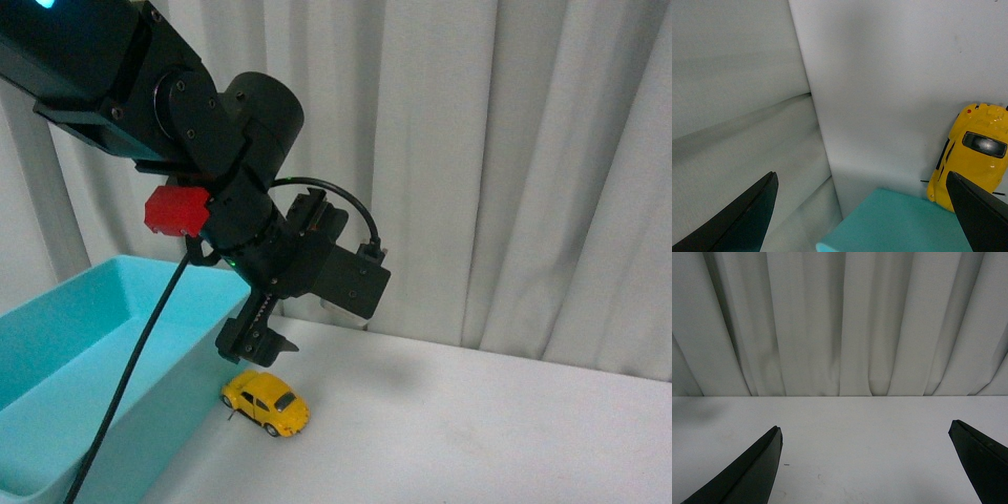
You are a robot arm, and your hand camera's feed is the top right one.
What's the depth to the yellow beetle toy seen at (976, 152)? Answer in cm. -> Estimated at 15.2 cm.
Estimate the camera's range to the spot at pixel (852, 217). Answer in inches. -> About 8.7 in from the camera.
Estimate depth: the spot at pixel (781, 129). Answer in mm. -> I'd estimate 235 mm.
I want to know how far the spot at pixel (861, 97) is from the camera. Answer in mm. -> The spot at pixel (861, 97) sits about 235 mm away.
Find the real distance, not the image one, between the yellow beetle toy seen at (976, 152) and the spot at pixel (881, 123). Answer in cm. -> They're about 10.0 cm apart.
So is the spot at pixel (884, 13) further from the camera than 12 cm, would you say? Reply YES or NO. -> YES
